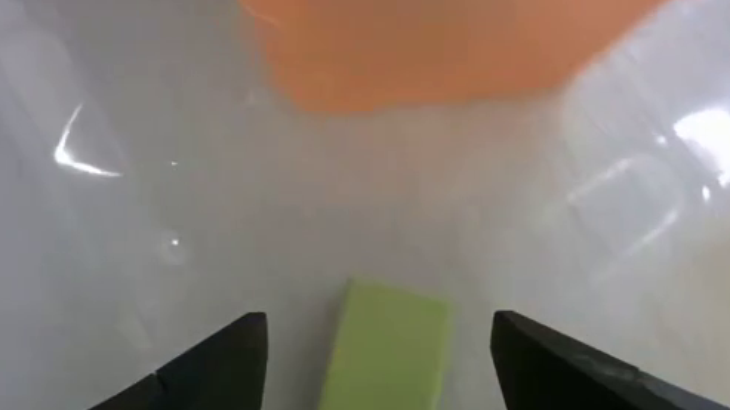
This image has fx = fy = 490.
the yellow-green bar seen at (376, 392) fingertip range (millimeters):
16
